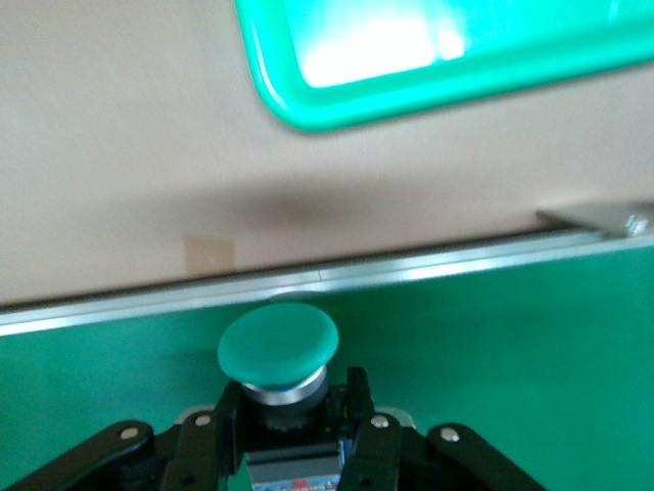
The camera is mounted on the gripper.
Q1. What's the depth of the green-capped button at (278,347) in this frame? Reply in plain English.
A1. Roughly 12.6cm.

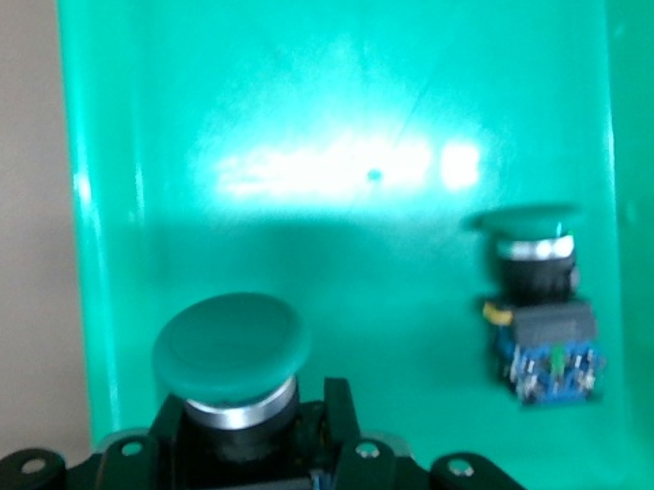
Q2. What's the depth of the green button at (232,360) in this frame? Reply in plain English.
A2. Roughly 12.6cm.

